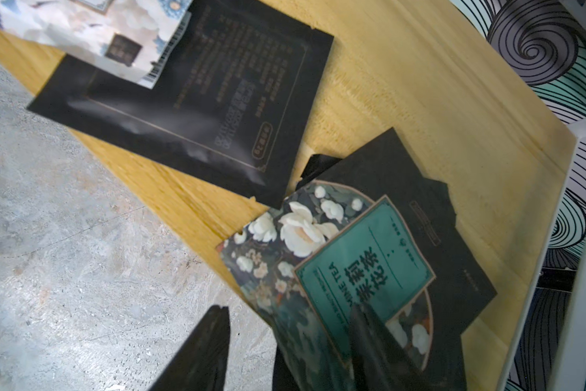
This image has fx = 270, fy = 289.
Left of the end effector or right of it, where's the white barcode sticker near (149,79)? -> Going by the photo, left.
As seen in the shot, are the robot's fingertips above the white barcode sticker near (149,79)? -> No.
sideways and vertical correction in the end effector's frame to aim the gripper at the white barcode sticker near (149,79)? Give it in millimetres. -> The gripper should go 52 millimetres left and 70 millimetres up.
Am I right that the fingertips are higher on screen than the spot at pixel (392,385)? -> Yes.
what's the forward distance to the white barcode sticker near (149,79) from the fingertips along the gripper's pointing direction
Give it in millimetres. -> 40 millimetres more.
